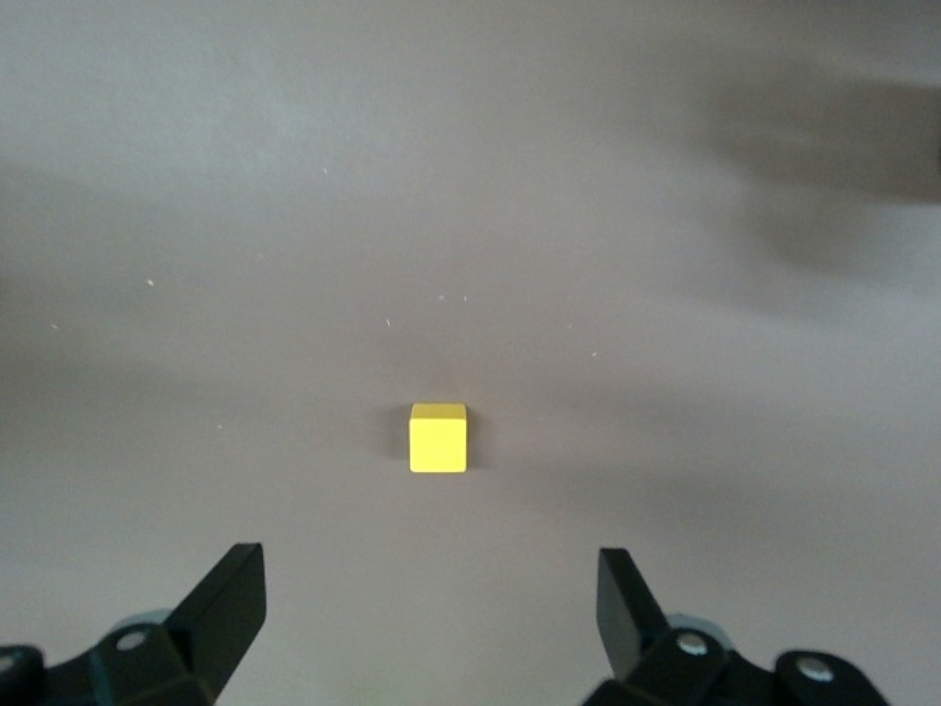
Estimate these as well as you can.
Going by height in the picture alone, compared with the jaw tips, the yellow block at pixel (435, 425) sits higher.
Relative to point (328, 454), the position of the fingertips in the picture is lower.
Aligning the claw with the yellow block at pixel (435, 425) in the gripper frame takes 20 millimeters to the left and 40 millimeters down.
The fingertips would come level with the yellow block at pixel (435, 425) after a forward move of 332 millimeters.
